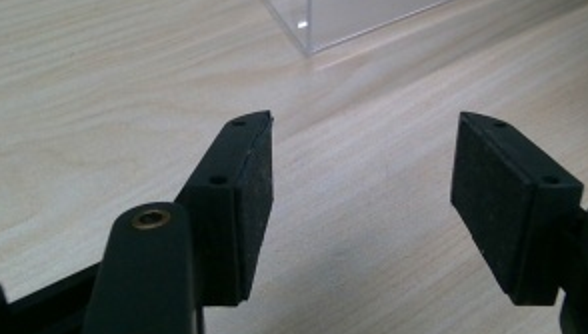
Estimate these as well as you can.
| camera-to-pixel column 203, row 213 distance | 7.8 centimetres. |
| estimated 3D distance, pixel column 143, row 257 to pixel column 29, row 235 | 9.5 centimetres. |
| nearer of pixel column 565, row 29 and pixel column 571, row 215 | Pixel column 571, row 215. |
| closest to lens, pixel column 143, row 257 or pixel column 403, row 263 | Pixel column 143, row 257. |
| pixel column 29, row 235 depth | 13.9 centimetres. |
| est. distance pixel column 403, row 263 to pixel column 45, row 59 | 15.6 centimetres. |
